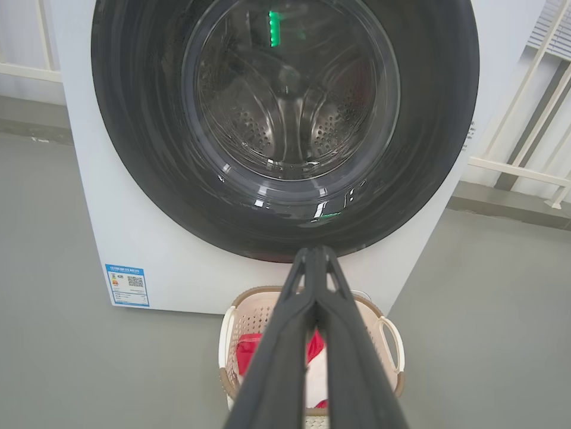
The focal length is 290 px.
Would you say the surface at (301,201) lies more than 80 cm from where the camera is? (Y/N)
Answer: N.
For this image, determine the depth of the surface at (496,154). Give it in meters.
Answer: Around 1.379 m.
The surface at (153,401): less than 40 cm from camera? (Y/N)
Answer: N.
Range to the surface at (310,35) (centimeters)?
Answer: Around 35.7 cm.
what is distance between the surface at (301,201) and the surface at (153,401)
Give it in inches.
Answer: Around 15.7 in.
